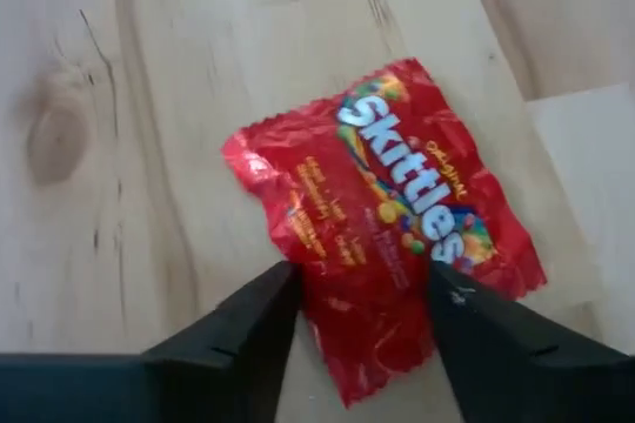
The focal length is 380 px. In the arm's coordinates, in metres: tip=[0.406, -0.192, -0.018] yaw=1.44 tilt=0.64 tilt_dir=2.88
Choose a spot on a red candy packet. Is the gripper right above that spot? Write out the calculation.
Red candy packet: at (371, 181)
Going straight down, the gripper lands at: (365, 281)
Error right in the image ≈ -0.002 m
Error up in the image ≈ 0.023 m
Image right, in the arm's axes = (cos(yaw), sin(yaw)) = (cos(1.44), sin(1.44)) = (0.130, 0.991)
Image up, in the arm's axes = (-sin(yaw), cos(yaw)) = (-0.991, 0.130)
Move = error right × image right + error up × image up = -0.002 × (0.130, 0.991) + 0.023 × (-0.991, 0.130) = (-0.023, 0.001) m
New position = tip + move = (0.406, -0.192) + (-0.023, 0.001) = (0.383, -0.191) m
Length of the move = √((-0.023)² + 0.001²) = 0.023 m
Lined up (within 0.02 m)? 0.023 ≥ 0.02, so no
